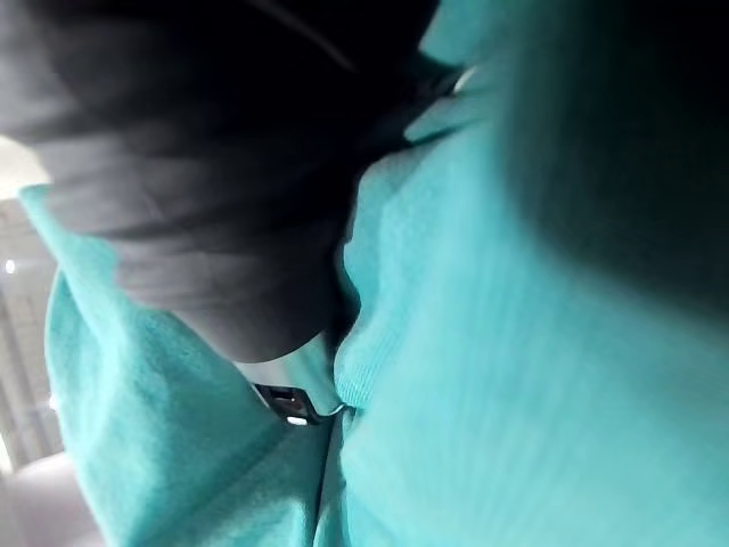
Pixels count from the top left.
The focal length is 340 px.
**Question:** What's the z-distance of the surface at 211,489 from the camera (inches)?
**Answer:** 3.5

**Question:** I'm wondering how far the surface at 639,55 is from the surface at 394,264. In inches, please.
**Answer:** 1.6

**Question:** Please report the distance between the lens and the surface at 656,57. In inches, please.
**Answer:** 1.6

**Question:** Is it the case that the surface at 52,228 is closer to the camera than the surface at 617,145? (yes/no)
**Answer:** No

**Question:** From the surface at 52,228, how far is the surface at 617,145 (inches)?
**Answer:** 3.7

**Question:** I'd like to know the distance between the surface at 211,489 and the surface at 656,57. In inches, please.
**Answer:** 4.6

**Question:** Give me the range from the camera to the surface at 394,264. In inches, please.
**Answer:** 2.4

